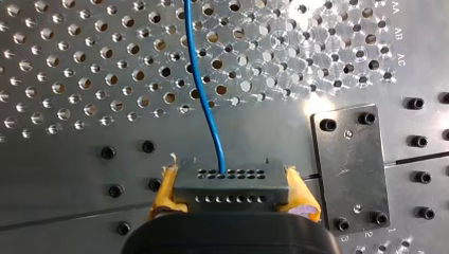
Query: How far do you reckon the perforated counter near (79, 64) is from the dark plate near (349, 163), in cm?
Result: 22.0 cm
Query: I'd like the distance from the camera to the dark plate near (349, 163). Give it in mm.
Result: 252 mm
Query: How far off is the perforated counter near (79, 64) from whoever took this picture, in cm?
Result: 23.9 cm
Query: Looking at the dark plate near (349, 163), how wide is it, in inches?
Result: 2.1 in
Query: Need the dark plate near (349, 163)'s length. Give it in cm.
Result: 10.0 cm
